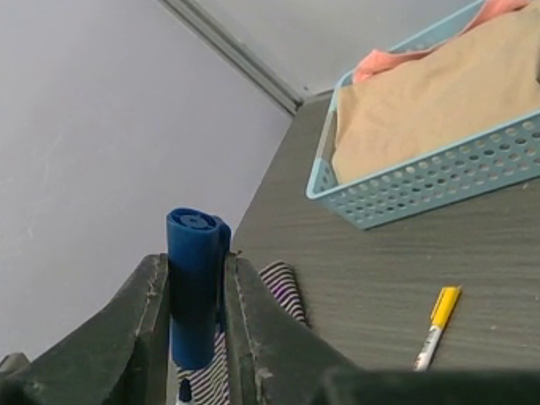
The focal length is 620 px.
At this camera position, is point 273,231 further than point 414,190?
Yes

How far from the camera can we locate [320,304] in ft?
2.352

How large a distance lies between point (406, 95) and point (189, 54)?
421 mm

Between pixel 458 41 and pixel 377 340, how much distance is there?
327 millimetres

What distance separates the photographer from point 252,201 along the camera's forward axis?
98.1 cm

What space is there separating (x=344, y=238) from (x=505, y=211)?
20.3 centimetres

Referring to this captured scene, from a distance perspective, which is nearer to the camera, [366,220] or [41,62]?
[366,220]

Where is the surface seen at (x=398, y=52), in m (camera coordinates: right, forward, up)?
(0.152, 0.760, 0.179)

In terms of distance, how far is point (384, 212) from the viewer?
0.697 m

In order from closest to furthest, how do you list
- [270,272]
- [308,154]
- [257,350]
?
[257,350] → [270,272] → [308,154]

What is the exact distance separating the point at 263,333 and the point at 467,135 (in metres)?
0.540

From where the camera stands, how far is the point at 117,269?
91.0 centimetres

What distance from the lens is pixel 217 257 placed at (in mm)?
138

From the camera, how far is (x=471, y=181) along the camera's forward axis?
62.2 centimetres

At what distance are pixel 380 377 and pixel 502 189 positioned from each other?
627mm

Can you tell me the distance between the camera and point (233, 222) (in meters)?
1.030

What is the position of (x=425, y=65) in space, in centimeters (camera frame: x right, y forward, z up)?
(17.0, 70.6, 15.2)

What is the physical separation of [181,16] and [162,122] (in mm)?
178

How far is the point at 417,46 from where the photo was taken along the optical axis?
74.8 centimetres

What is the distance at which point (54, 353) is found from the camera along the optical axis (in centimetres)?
8.6

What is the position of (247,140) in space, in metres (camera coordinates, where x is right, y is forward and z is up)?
(-0.039, 1.056, 0.106)

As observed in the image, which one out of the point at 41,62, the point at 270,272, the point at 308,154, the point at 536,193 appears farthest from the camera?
the point at 308,154

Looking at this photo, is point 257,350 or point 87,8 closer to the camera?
point 257,350
